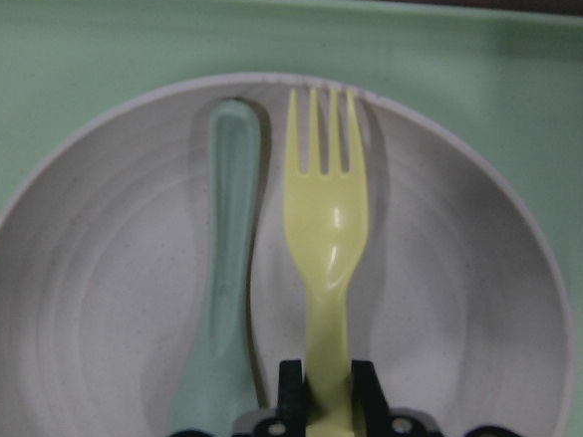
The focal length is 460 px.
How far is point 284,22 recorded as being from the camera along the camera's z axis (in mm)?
157

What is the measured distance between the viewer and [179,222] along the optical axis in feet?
0.553

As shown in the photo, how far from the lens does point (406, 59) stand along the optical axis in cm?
16.0

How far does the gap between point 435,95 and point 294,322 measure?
0.098m

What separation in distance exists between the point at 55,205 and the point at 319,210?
89mm

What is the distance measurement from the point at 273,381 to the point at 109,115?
11.4 cm

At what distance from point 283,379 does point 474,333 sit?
0.080 meters

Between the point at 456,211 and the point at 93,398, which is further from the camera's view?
the point at 93,398

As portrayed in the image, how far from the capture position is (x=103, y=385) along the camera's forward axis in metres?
0.181

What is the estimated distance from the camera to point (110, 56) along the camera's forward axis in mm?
160

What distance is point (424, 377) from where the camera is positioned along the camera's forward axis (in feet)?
0.591

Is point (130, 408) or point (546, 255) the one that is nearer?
point (546, 255)

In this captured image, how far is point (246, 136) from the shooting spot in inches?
5.96

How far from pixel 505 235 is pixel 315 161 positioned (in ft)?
0.232

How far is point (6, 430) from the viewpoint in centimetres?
16.9

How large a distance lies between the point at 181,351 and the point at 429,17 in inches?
5.96

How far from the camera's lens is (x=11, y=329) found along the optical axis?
167 mm

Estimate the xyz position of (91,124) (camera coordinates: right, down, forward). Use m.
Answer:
(-0.062, -0.029, 0.142)

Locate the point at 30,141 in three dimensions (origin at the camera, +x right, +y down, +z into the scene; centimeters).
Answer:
(-9.3, -2.7, 16.5)

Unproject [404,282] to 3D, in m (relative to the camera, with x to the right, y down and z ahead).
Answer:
(0.042, 0.024, 0.173)
